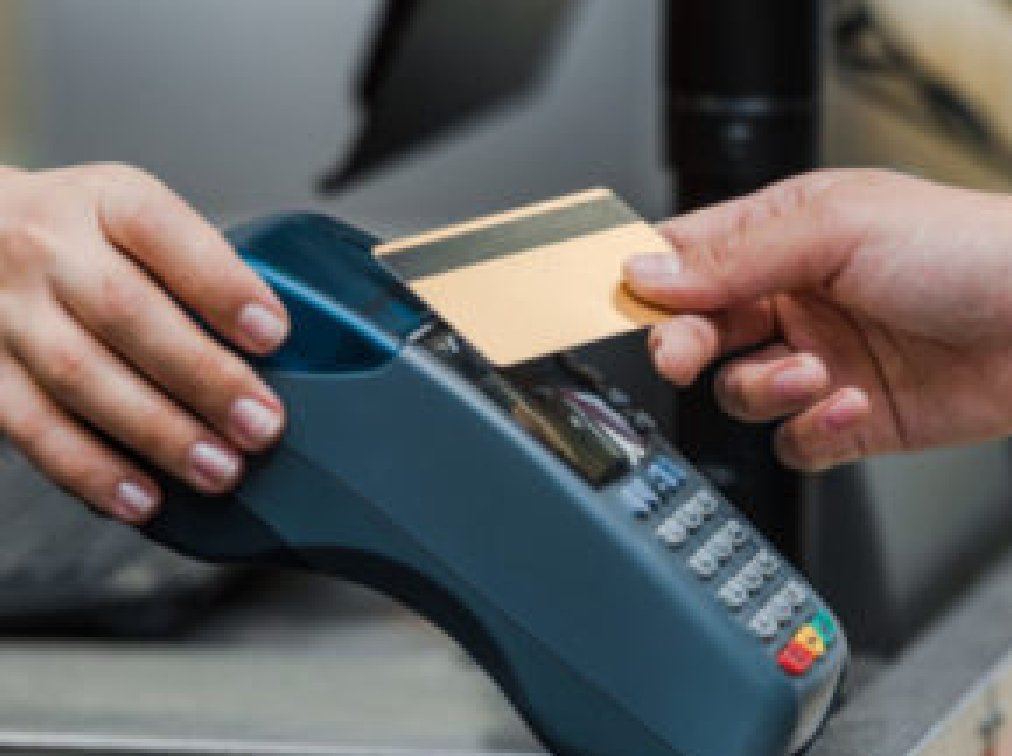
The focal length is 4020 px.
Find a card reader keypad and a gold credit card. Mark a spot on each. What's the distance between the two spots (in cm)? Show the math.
Card reader keypad: at (730, 561), depth ~ 107.0 cm
Gold credit card: at (534, 274), depth ~ 107.6 cm
Gap across the image ~ 9.3 cm
Depth gap = 107.6 - 107.0 = 0.6 cm
Total distance = sqrt(gap across the image**2 + depth gap**2) = sqrt(9.3**2 + 0.6**2) = 9.3 cm
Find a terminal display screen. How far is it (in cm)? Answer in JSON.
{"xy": [551, 407], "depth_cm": 107.1}
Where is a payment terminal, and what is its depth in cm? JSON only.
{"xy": [527, 537], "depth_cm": 104.4}
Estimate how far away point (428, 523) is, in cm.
104.4
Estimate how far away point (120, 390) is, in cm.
103.3
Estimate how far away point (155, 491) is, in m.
1.050
